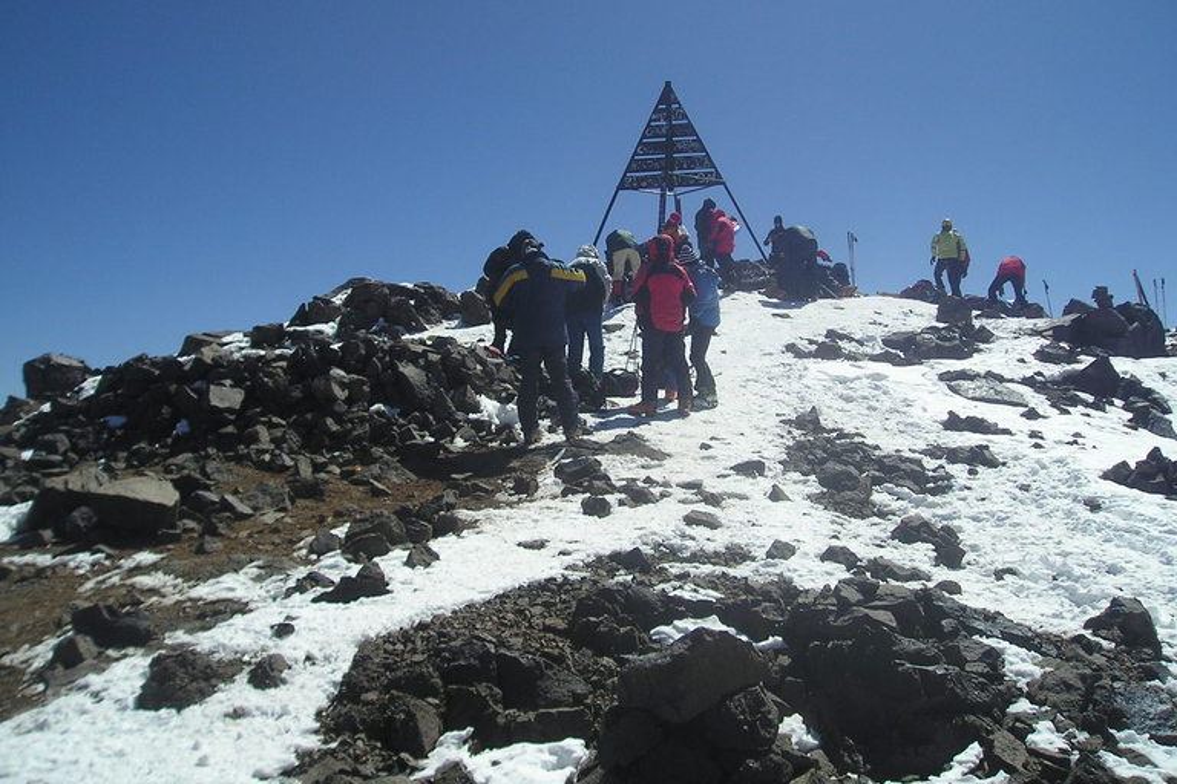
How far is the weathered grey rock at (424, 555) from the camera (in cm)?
525.8
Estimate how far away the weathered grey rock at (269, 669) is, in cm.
387.9
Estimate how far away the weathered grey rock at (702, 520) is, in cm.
612.5
